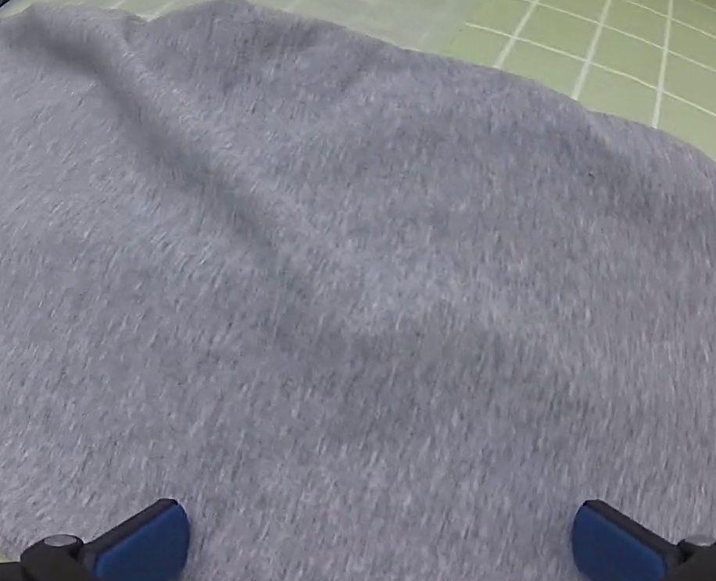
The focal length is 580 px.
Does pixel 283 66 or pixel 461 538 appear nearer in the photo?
pixel 461 538

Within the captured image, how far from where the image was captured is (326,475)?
13.9cm

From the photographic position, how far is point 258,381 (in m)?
0.152

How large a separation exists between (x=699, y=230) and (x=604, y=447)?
0.088 m

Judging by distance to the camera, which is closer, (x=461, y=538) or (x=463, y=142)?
(x=461, y=538)

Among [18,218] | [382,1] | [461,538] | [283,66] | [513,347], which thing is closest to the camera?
[461,538]

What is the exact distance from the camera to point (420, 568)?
12.6 centimetres

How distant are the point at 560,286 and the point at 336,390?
0.072 meters

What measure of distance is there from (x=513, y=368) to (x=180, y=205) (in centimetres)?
11.9

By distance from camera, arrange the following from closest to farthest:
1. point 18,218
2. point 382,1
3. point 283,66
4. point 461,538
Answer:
point 461,538 < point 18,218 < point 283,66 < point 382,1

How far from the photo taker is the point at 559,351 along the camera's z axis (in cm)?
15.0

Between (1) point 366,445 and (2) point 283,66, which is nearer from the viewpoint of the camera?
(1) point 366,445

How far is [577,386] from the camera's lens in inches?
5.69

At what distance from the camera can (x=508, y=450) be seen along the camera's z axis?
0.139m

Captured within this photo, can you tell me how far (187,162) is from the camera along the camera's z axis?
197 mm

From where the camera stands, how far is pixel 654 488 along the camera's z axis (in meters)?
0.130

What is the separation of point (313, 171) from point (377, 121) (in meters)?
0.032

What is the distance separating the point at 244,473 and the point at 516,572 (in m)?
0.072

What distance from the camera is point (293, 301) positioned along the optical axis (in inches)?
6.33

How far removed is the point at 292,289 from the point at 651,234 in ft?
0.382

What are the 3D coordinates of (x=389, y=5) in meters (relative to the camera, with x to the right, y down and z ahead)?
(0.015, -0.149, 0.277)

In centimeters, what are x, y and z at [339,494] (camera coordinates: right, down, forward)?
(-0.5, 5.0, 13.6)

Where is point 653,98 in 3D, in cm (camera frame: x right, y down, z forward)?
(13.5, -9.3, 23.6)
